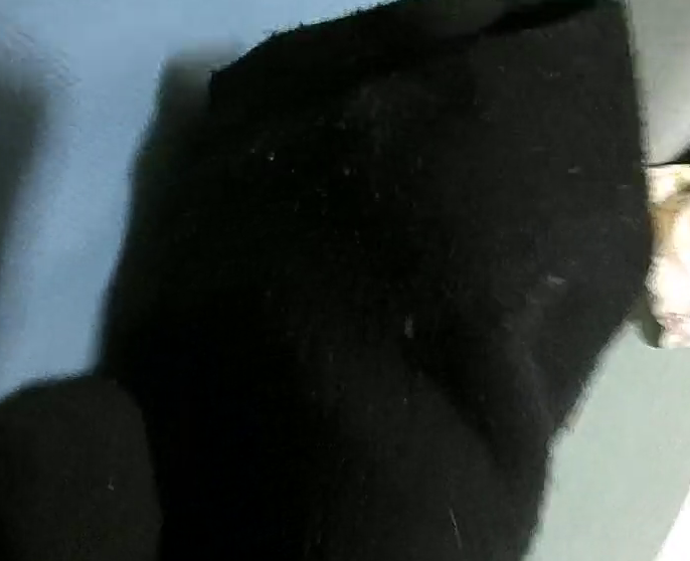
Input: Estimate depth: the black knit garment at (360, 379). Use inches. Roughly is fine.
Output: Maybe 3 in.
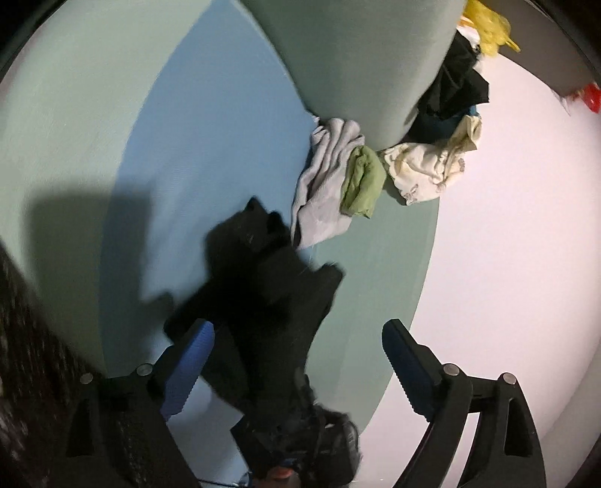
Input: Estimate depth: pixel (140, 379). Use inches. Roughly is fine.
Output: Maybe 2 in.
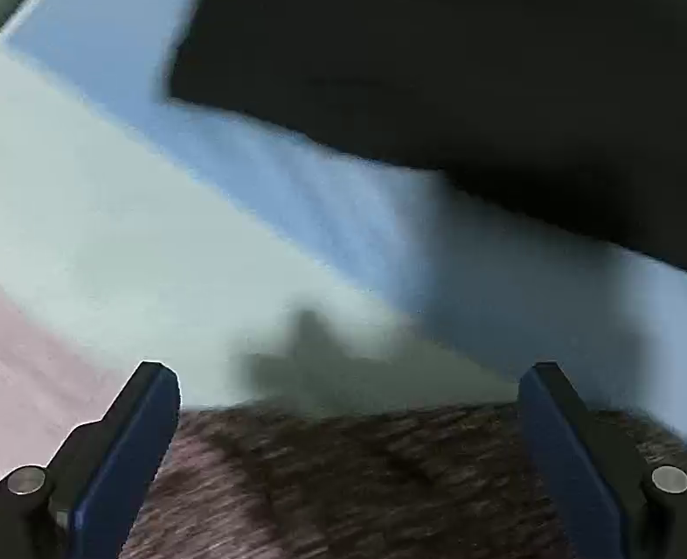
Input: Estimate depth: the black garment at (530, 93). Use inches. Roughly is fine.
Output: Maybe 9 in.
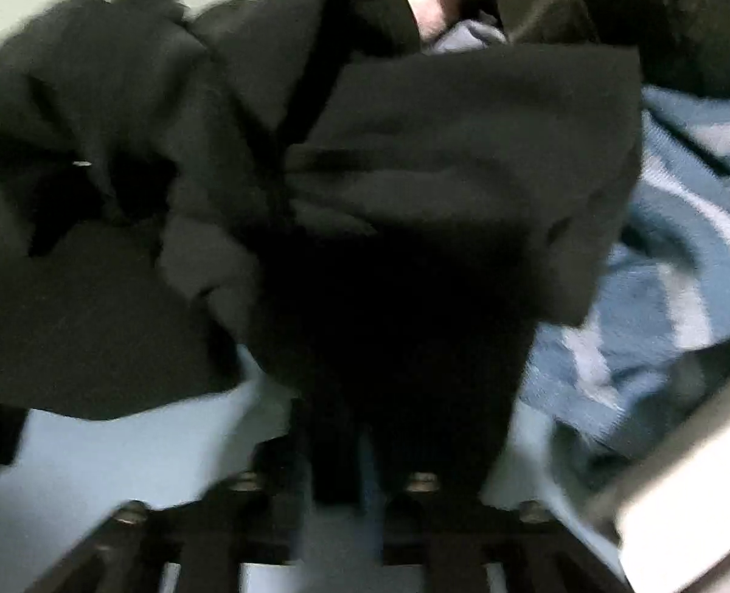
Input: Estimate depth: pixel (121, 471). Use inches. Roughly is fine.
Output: Maybe 5 in.
